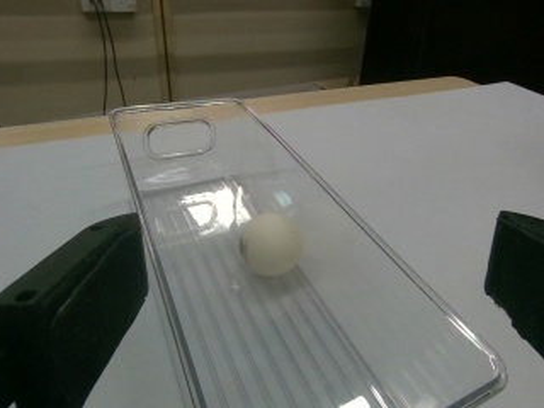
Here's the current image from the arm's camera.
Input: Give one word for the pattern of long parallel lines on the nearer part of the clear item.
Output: Ridges
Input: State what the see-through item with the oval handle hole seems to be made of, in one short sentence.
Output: It seems to be made of clear plastic.
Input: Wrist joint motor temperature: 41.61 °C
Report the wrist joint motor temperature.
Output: 41.61 °C
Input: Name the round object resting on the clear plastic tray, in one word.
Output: Ball
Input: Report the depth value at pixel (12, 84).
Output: ~1.29 meters
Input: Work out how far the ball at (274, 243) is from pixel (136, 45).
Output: ~1.43 meters
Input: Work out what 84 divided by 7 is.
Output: 12
